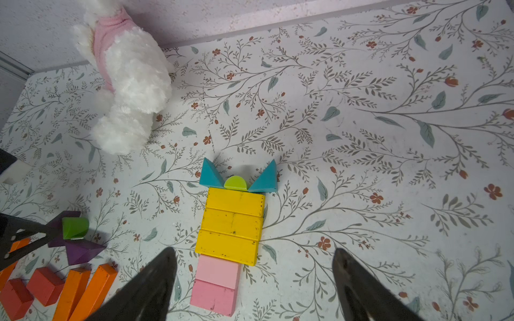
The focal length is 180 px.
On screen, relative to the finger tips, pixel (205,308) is lower.
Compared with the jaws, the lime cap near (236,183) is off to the left.
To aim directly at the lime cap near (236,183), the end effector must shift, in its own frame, down.
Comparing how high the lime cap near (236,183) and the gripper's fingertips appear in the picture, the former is higher.
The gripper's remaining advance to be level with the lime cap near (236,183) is 15.7 cm.
